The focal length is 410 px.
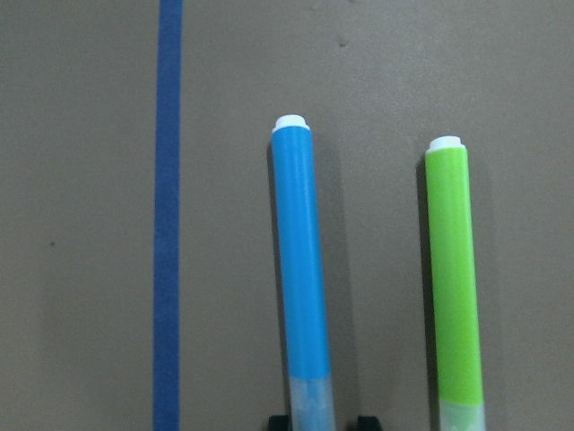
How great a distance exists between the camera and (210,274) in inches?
6.46

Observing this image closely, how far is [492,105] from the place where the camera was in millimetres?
173

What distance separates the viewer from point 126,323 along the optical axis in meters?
0.161

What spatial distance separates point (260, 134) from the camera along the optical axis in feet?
0.566

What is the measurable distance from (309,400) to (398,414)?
0.036 m

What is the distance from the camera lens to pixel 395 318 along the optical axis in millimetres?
160

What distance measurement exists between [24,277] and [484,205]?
186mm

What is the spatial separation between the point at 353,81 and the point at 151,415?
156mm

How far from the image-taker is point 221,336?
16.1cm

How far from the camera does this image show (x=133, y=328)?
0.161 m

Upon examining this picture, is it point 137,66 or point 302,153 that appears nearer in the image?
point 302,153

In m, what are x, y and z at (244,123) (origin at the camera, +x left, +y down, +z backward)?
(0.018, -0.038, -0.173)

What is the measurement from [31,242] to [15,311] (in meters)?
0.027

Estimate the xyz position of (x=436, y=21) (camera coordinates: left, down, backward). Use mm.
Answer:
(-65, -83, -179)

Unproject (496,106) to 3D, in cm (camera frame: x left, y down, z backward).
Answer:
(-8.7, -4.5, -17.3)

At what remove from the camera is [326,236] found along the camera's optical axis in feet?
0.544

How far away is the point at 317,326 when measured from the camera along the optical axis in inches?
5.84

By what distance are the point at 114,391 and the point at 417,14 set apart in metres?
0.198

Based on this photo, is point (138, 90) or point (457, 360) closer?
point (457, 360)

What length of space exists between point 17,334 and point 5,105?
0.313 ft
